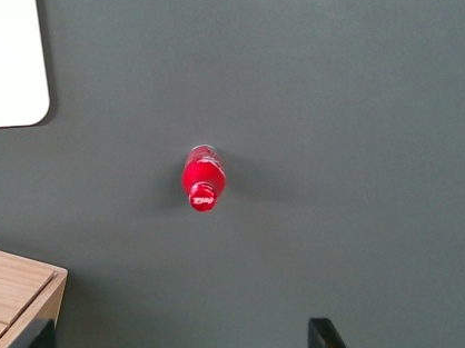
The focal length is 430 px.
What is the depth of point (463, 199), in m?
0.630
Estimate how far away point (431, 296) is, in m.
0.667
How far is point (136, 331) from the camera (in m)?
0.676
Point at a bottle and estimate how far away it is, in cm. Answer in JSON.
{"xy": [203, 178], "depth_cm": 45.9}
